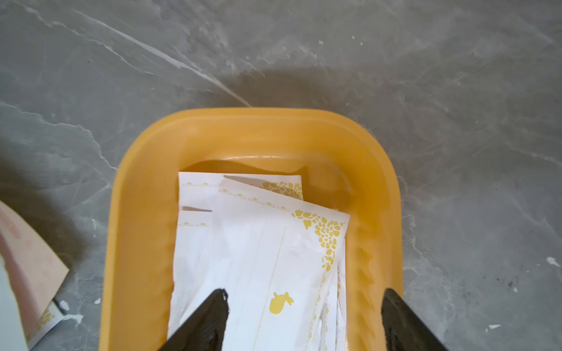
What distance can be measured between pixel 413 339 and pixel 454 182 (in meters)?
0.16

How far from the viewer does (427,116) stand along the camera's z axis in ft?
0.61

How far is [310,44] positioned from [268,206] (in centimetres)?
14.6

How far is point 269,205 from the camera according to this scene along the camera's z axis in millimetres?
175

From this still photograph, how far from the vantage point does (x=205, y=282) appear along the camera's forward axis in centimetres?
17.7

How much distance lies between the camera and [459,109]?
18.3 centimetres

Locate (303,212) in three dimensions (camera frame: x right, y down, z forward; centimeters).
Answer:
(1.9, 2.7, 17.2)

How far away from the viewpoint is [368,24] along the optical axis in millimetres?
202

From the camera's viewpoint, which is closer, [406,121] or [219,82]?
[406,121]

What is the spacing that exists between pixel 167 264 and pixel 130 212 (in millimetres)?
53

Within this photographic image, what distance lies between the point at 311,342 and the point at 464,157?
0.624ft

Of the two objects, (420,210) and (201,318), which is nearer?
(201,318)

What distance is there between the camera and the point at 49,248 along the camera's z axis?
0.20 meters

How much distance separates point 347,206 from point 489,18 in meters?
0.21

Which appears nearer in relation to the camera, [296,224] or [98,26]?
[296,224]

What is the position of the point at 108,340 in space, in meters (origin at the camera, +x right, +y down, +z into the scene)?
(-0.091, 0.082, 0.125)

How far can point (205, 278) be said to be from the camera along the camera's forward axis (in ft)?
0.58

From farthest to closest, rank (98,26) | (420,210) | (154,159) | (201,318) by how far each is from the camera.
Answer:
(98,26) → (420,210) → (154,159) → (201,318)

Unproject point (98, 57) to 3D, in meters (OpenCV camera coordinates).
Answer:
(-0.177, -0.108, 0.233)

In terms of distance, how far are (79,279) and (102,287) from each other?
0.074 ft

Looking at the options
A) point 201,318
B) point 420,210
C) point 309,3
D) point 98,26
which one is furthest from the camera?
point 98,26

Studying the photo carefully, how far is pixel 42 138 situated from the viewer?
23.1 centimetres

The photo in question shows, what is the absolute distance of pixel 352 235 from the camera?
0.17 meters
